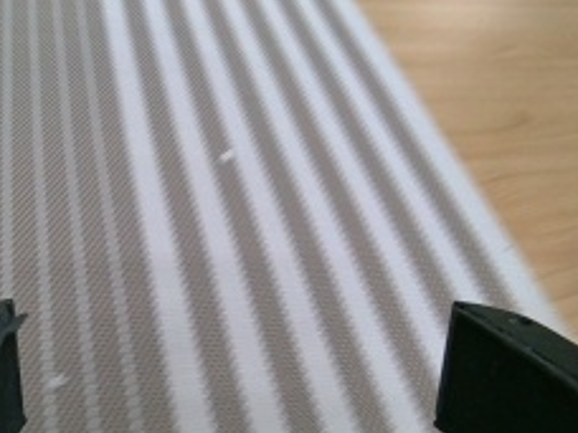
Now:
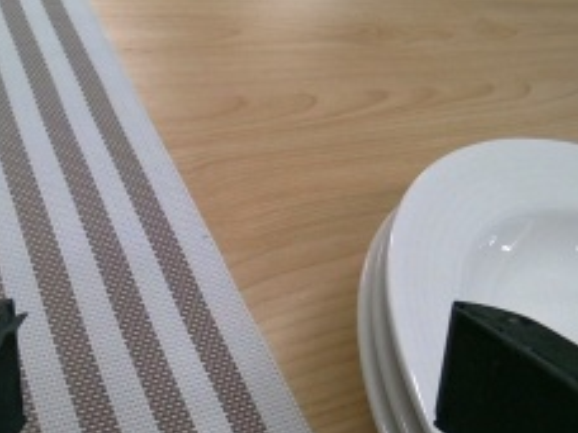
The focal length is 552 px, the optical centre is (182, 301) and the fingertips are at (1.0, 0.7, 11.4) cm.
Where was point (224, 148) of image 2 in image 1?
[512, 162]
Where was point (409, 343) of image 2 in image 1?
out of view
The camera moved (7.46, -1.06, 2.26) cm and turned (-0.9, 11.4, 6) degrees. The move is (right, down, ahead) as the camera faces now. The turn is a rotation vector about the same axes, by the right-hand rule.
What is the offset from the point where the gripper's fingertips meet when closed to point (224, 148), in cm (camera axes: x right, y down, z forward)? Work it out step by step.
In image 1: (512, 162)
Lens distortion: small
With the camera's turn undone = (512, 162) rotated by (0.9, -11.4, -6) degrees = (364, 140)
Shift in x = 364 - 224 = 140 px
Pixels from centre = 364 - 182 = 182 px
Depth = (focal length * move right - pixels from centre * move ahead) / shift = (552 * 7.46 - 182 * 2.26) / 140 = (4117.92 - 411.32) / 140 = 3706.6 / 140 = 26.5 cm
Right of the camera = (x - centre x) * depth / focal length = (224 - 182) * 26.5 / 552 = 2.0 cm
Down from the camera = (y - centre y) * depth / focal length = (148 - 301) * 26.5 / 552 = -7.3 cm
From the fingertips = (right, down, depth) - fingertips = (2.0, -7.3, 26.5) - (1.0, 0.7, 11.4) = (1.0, -8.0, 15.1) cm
Is that point where the fingertips would close? no
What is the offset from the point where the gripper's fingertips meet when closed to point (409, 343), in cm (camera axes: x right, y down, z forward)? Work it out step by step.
In image 1: out of view, so can't triangulate
Depth by eye ~ 14.4 cm
Right of the camera = (x - centre x) * depth / focal length = (409 - 182) * 14.4 / 552 = 5.9 cm
Down from the camera = (y - centre y) * depth / focal length = (343 - 301) * 14.4 / 552 = 1.1 cm
From the fingertips = (right, down, depth) - fingertips = (5.9, 1.1, 14.4) - (1.0, 0.7, 11.4) = (4.9, 0.4, 3.0) cm
Is that point where the fingertips would close? no
